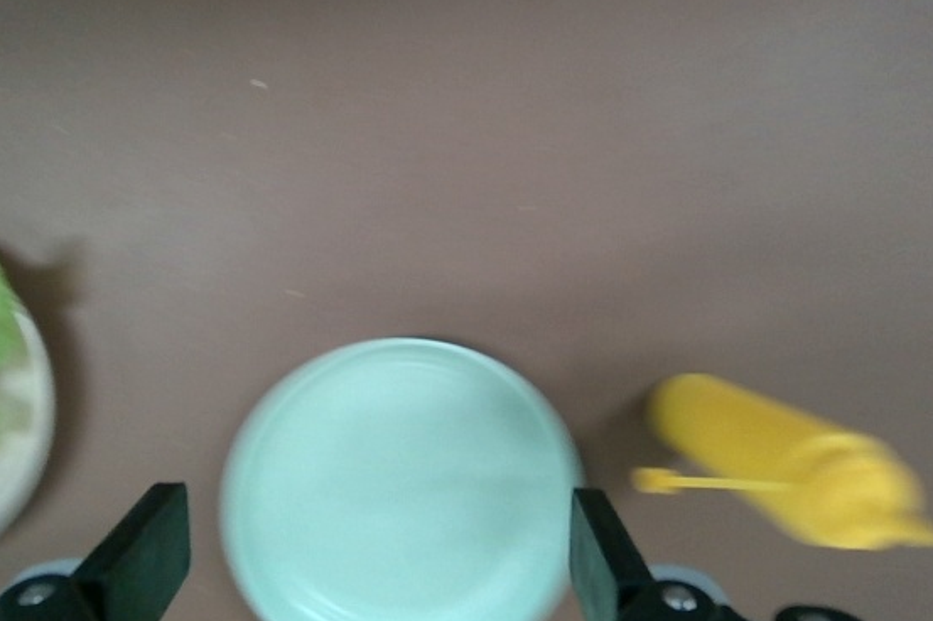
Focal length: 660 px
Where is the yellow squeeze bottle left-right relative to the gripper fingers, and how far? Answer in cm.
17.0 cm right
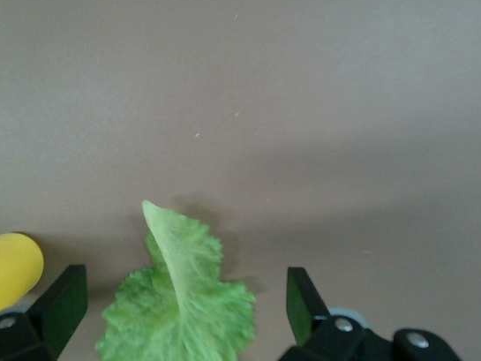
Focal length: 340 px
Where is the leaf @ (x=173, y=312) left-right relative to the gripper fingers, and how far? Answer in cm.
1.7 cm left
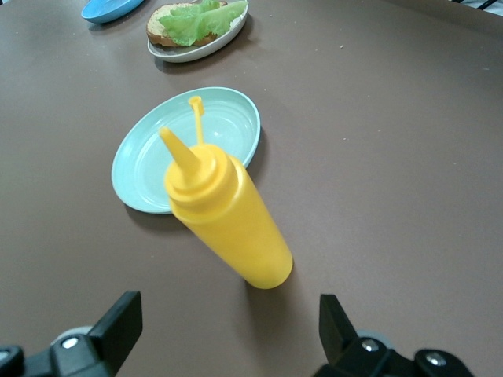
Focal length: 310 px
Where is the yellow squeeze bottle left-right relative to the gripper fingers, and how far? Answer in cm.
0.8 cm left
